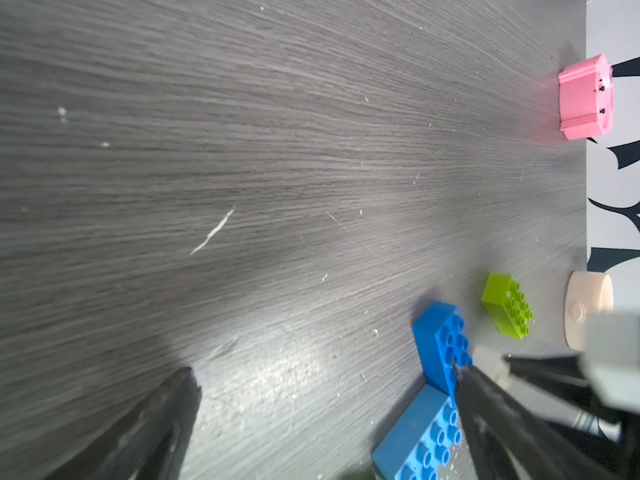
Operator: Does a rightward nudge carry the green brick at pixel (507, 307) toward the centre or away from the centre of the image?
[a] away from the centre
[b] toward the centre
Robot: a
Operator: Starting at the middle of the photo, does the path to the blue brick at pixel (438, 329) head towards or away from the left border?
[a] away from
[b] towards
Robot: a
